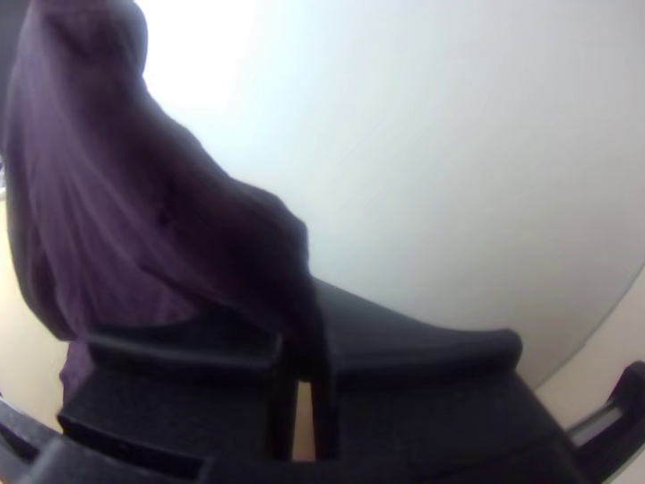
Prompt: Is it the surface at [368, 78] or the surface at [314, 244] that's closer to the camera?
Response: The surface at [368, 78].

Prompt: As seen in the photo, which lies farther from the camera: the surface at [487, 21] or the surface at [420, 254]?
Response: The surface at [420, 254].

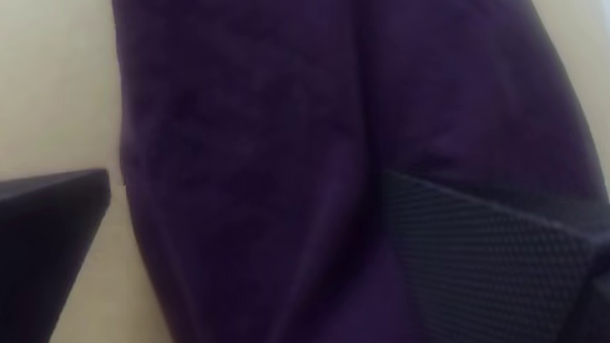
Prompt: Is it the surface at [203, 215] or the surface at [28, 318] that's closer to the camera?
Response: The surface at [28, 318].

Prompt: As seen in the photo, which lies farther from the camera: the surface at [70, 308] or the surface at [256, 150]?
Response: The surface at [70, 308].

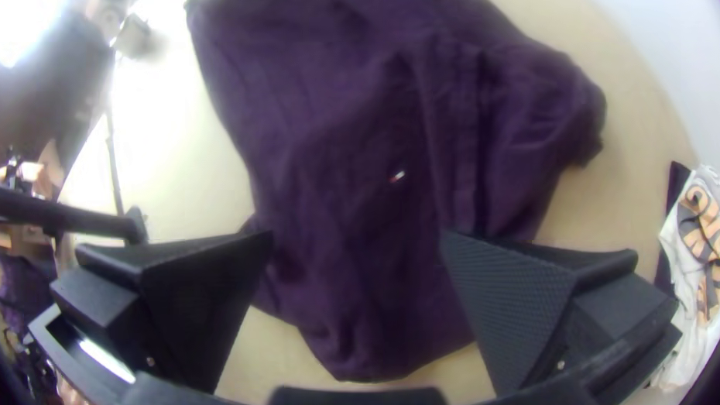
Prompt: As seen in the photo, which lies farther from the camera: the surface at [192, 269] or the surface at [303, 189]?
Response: The surface at [303, 189].

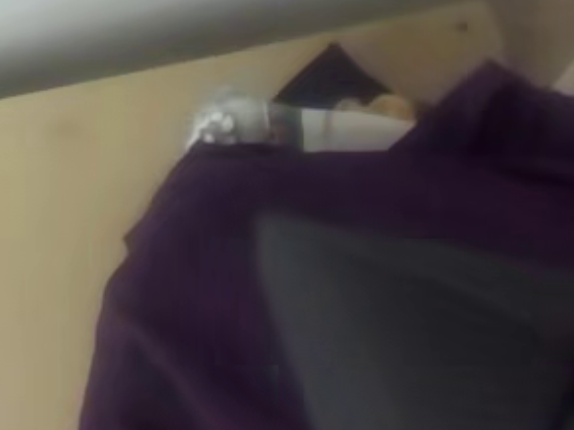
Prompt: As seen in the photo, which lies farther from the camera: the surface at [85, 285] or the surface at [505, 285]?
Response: The surface at [85, 285].

